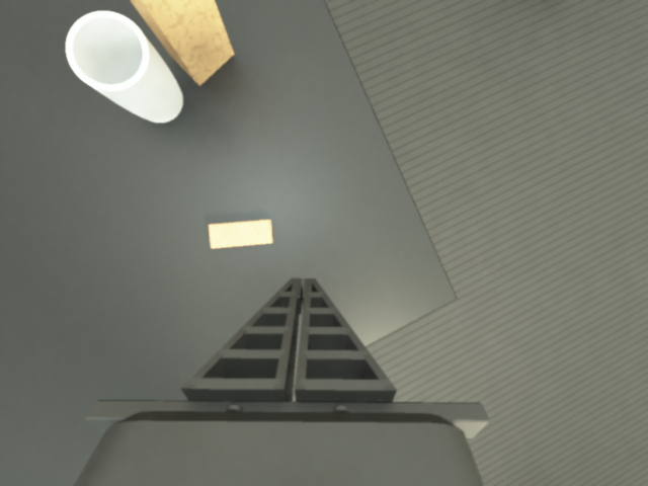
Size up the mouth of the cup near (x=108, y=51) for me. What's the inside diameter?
Approx. 4.1 cm
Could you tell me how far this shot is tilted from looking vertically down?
Approx. 6 deg
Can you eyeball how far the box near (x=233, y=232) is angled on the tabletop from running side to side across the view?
Approx. 5 deg
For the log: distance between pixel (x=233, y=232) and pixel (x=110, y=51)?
Approx. 14.9 cm
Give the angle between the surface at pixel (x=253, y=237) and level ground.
Approx. 0 deg
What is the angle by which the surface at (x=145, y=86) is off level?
Approx. 89 deg
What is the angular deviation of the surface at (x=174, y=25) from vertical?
Approx. 0 deg
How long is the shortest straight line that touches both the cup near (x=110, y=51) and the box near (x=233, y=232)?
Approx. 9.1 cm
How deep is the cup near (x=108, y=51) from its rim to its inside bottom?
Approx. 4.9 cm
